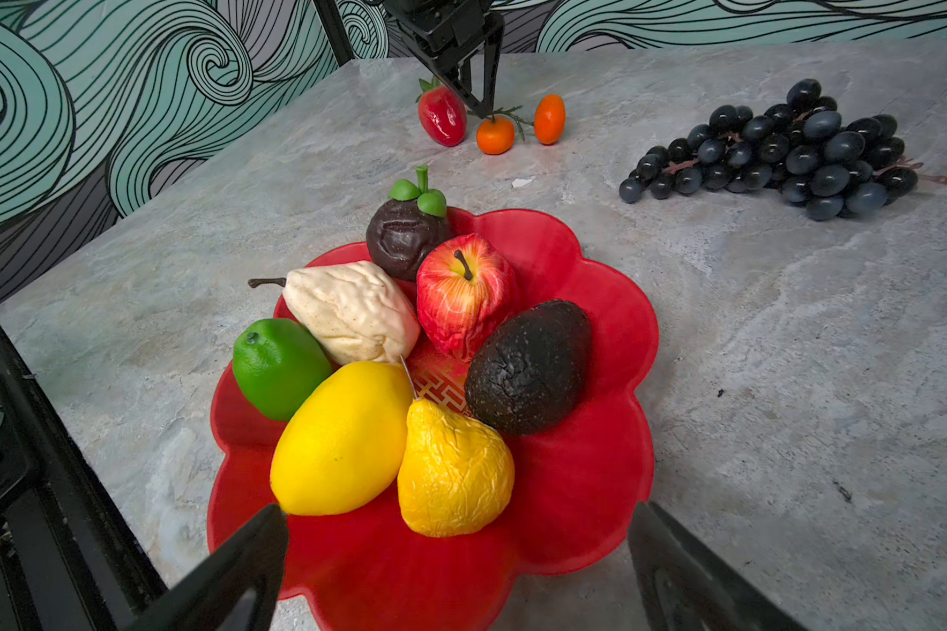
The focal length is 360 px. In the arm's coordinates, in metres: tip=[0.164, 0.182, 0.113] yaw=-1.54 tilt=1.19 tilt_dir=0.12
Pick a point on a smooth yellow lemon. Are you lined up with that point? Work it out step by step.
Smooth yellow lemon: at (336, 460)
Going straight down, the gripper lands at: (488, 564)
Offset right in the picture ≈ -0.068 m
Offset up in the picture ≈ 0.039 m
Picture right, in the arm's axes = (cos(yaw), sin(yaw)) = (cos(-1.54), sin(-1.54)) = (0.031, -1.000)
Picture up, in the arm's axes = (-sin(yaw), cos(yaw)) = (1.000, 0.031)
Move = offset right × picture right + offset up × picture up = -0.068 × (0.031, -1.000) + 0.039 × (1.000, 0.031) = (0.037, 0.069) m
Target = tip + move = (0.164, 0.182) + (0.037, 0.069) = (0.201, 0.251) m
Length of the move = √(0.037² + 0.069²) = 0.078 m
Lined up (within 0.02 m)? 0.078 ≥ 0.02, so no
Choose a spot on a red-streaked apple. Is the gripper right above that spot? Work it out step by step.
Red-streaked apple: at (468, 295)
Going straight down, the gripper lands at: (488, 564)
Offset right in the picture ≈ 0.000 m
Offset up in the picture ≈ 0.116 m
Picture right, in the arm's axes = (cos(yaw), sin(yaw)) = (cos(-1.54), sin(-1.54)) = (0.031, -1.000)
Picture up, in the arm's axes = (-sin(yaw), cos(yaw)) = (1.000, 0.031)
Move = offset right × picture right + offset up × picture up = 0.000 × (0.031, -1.000) + 0.116 × (1.000, 0.031) = (0.116, 0.004) m
Target = tip + move = (0.164, 0.182) + (0.116, 0.004) = (0.280, 0.186) m
Length of the move = √(0.116² + 0.004²) = 0.116 m
Lined up (within 0.02 m)? 0.116 ≥ 0.02, so no
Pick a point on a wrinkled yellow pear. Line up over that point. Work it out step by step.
Wrinkled yellow pear: at (454, 478)
Going straight down, the gripper lands at: (488, 564)
Offset right in the picture ≈ -0.011 m
Offset up in the picture ≈ 0.029 m
Picture right, in the arm's axes = (cos(yaw), sin(yaw)) = (cos(-1.54), sin(-1.54)) = (0.031, -1.000)
Picture up, in the arm's axes = (-sin(yaw), cos(yaw)) = (1.000, 0.031)
Move = offset right × picture right + offset up × picture up = -0.011 × (0.031, -1.000) + 0.029 × (1.000, 0.031) = (0.029, 0.012) m
Target = tip + move = (0.164, 0.182) + (0.029, 0.012) = (0.193, 0.194) m
Length of the move = √(0.029² + 0.012²) = 0.031 m
Lined up to begin with (within 0.02 m)? 0.031 ≥ 0.02, so no
